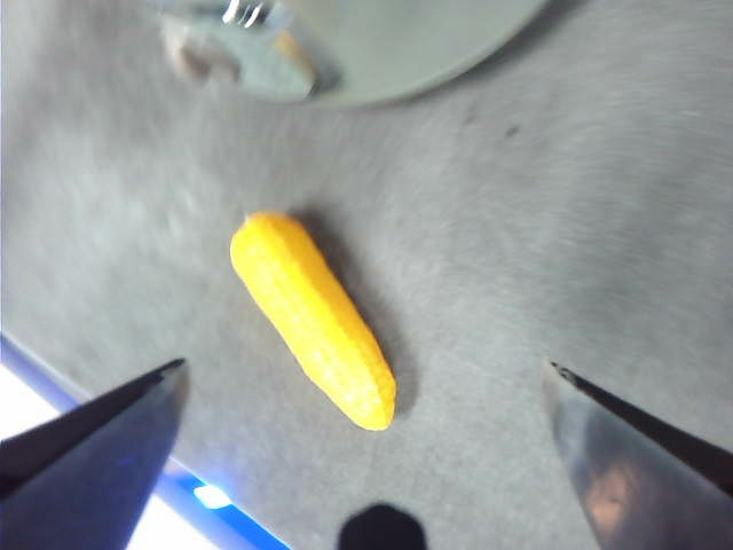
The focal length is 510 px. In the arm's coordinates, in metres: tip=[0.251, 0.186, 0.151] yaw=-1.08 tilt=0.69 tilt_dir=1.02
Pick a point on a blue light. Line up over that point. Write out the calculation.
Blue light: pixel (212, 497)
Where the gripper would land: (479, 379)
Offset right in the picture ≈ -0.163 m
Offset up in the picture ≈ -0.072 m
Picture right, in the arm's axes = (cos(yaw), sin(yaw)) = (cos(-1.08), sin(-1.08)) = (0.471, -0.882)
Picture up, in the arm's axes = (-sin(yaw), cos(yaw)) = (0.882, 0.471)
Move = offset right · picture right + offset up · picture up = -0.163 · (0.471, -0.882) + (-0.072) · (0.882, 0.471) = (-0.140, 0.110) m
Target = tip + move = (0.251, 0.186) + (-0.140, 0.110) = (0.111, 0.296) m
Distance to move = √((-0.140)² + 0.110²) = 0.178 m
Lined up before the move (within 0.02 m)? 0.178 ≥ 0.02, so no
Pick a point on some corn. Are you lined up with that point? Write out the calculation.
Corn: pixel (281, 266)
Where the gripper would land: (479, 379)
Offset right in the picture ≈ -0.095 m
Offset up in the picture ≈ 0.056 m
Picture right, in the arm's axes = (cos(yaw), sin(yaw)) = (cos(-1.08), sin(-1.08)) = (0.471, -0.882)
Picture up, in the arm's axes = (-sin(yaw), cos(yaw)) = (0.882, 0.471)
Move = offset right · picture right + offset up · picture up = -0.095 · (0.471, -0.882) + 0.056 · (0.882, 0.471) = (0.005, 0.110) m
Target = tip + move = (0.251, 0.186) + (0.005, 0.110) = (0.256, 0.296) m
Distance to move = √(0.005² + 0.110²) = 0.110 m
Lined up (within 0.02 m)? 0.110 ≥ 0.02, so no
